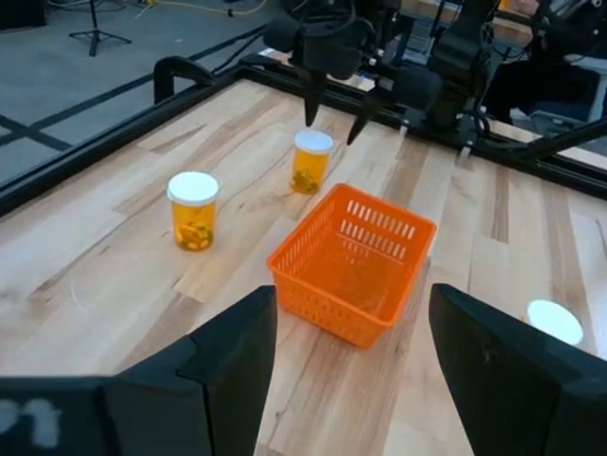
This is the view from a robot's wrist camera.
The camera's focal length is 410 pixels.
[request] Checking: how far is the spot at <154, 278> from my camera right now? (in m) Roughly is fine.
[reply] approx. 0.37 meters
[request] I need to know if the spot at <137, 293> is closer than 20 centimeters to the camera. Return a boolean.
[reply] false
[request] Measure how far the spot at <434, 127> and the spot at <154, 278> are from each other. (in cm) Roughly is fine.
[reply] approx. 51 centimeters
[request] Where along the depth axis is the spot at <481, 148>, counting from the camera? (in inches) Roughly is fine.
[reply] approx. 26 inches
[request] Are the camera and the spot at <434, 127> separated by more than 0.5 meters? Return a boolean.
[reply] true
